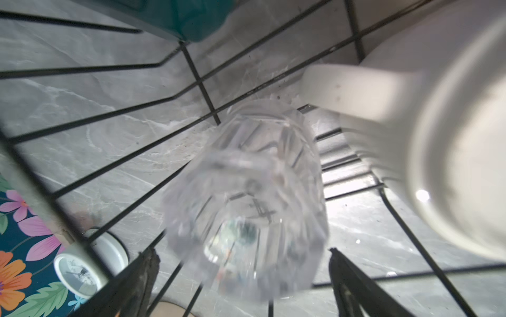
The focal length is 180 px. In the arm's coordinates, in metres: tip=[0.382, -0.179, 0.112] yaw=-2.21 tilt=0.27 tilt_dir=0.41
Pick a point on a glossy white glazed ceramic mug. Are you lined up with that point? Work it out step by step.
Glossy white glazed ceramic mug: at (420, 101)
Going straight down, the gripper lands at: (262, 180)
Gap right in the picture ~ 0.056 m
Gap up in the picture ~ 0.077 m
Picture right, in the arm's axes = (cos(yaw), sin(yaw)) = (cos(-2.21), sin(-2.21)) = (-0.597, -0.803)
Picture up, in the arm's axes = (-sin(yaw), cos(yaw)) = (0.803, -0.597)
Move = gap right * picture right + gap up * picture up = 0.056 * (-0.597, -0.803) + 0.077 * (0.803, -0.597) = (0.028, -0.091) m
Target = tip + move = (0.382, -0.179) + (0.028, -0.091) = (0.410, -0.270) m
Length of the move = sqrt(0.028**2 + (-0.091)**2) = 0.095 m
Lined up (within 0.02 m)? 0.095 >= 0.02, so no
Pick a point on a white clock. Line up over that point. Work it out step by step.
White clock: at (81, 276)
Going straight down, the gripper lands at: (262, 180)
Gap right in the picture ~ -0.255 m
Gap up in the picture ~ -0.158 m
Picture right, in the arm's axes = (cos(yaw), sin(yaw)) = (cos(-2.21), sin(-2.21)) = (-0.597, -0.803)
Picture up, in the arm's axes = (-sin(yaw), cos(yaw)) = (0.803, -0.597)
Move = gap right * picture right + gap up * picture up = -0.255 * (-0.597, -0.803) + (-0.158) * (0.803, -0.597) = (0.025, 0.299) m
Target = tip + move = (0.382, -0.179) + (0.025, 0.299) = (0.407, 0.120) m
Length of the move = sqrt(0.025**2 + 0.299**2) = 0.300 m
Lined up before moving (within 0.02 m)? 0.300 >= 0.02, so no
